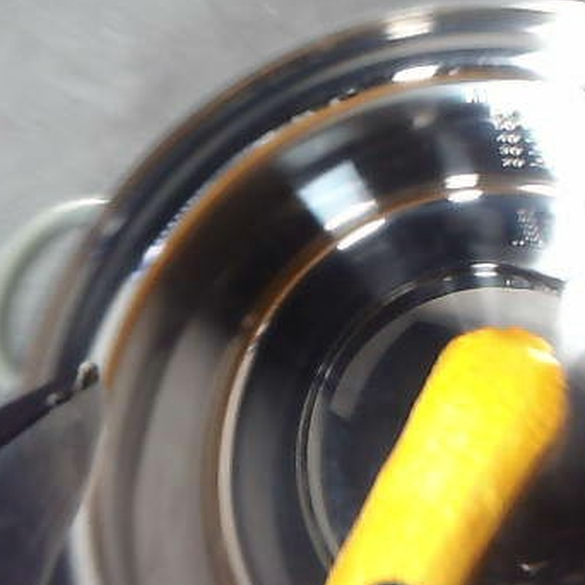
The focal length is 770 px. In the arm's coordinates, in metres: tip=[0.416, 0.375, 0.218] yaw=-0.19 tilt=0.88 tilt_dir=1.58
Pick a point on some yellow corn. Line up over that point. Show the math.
Yellow corn: at (452, 479)
Spot straight below the gripper: (458, 489)
Offset right in the picture ≈ -0.003 m
Offset up in the picture ≈ 0.003 m
Picture right, in the arm's axes = (cos(yaw), sin(yaw)) = (cos(-0.19), sin(-0.19)) = (0.982, -0.189)
Picture up, in the arm's axes = (-sin(yaw), cos(yaw)) = (0.189, 0.982)
Move = offset right × picture right + offset up × picture up = -0.003 × (0.982, -0.189) + 0.003 × (0.189, 0.982) = (-0.002, 0.004) m
Goal = tip + move = (0.416, 0.375) + (-0.002, 0.004) = (0.414, 0.379) m
Distance to move = √((-0.002)² + 0.004²) = 0.004 m
Lined up before moving (within 0.02 m)? 0.004 < 0.02, so yes
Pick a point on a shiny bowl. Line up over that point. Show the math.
Shiny bowl: at (159, 223)
Spot straight below the gripper: (458, 489)
Offset right in the picture ≈ -0.084 m
Offset up in the picture ≈ 0.075 m
Picture right, in the arm's axes = (cos(yaw), sin(yaw)) = (cos(-0.19), sin(-0.19)) = (0.982, -0.189)
Picture up, in the arm's axes = (-sin(yaw), cos(yaw)) = (0.189, 0.982)
Move = offset right × picture right + offset up × picture up = -0.084 × (0.982, -0.189) + 0.075 × (0.189, 0.982) = (-0.068, 0.090) m
Goal = tip + move = (0.416, 0.375) + (-0.068, 0.090) = (0.348, 0.465) m
Distance to move = √((-0.068)² + 0.090²) = 0.113 m
Lined up before moving (within 0.02 m)? 0.113 ≥ 0.02, so no
